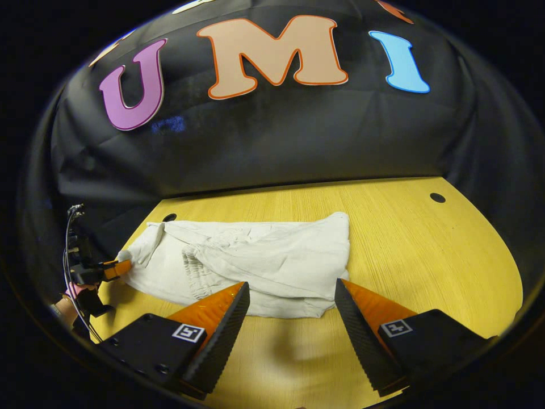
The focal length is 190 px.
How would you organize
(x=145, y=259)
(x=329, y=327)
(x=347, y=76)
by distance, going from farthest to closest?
(x=145, y=259)
(x=347, y=76)
(x=329, y=327)

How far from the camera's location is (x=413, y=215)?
372 mm

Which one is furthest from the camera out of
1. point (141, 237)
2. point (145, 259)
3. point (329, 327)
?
point (141, 237)

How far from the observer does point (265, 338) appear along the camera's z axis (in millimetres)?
202

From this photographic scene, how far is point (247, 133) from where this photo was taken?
0.41 meters

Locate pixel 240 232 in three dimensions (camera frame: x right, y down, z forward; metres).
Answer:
(-0.074, 0.072, 0.414)

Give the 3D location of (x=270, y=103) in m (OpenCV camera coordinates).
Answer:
(-0.010, -0.263, 0.360)

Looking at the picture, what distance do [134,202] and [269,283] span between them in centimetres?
64.5

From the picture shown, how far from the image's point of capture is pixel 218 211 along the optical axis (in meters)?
0.51

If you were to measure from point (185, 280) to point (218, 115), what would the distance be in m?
0.42

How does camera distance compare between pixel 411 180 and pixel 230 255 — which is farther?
pixel 411 180

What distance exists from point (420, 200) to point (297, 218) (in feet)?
1.27

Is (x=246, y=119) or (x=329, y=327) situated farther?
(x=246, y=119)

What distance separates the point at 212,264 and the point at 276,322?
17.6 cm

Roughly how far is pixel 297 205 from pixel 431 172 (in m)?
0.50

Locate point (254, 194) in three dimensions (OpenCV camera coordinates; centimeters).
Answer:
(-5.5, -3.4, 55.6)

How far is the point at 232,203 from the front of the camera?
53.5cm

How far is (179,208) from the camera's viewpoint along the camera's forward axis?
1.825 feet

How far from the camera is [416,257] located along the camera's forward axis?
10.48 inches

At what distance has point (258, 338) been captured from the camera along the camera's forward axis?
0.669ft

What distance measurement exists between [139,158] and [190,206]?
25.7 centimetres

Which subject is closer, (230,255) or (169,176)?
(230,255)

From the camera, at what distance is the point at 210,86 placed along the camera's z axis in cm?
32.4
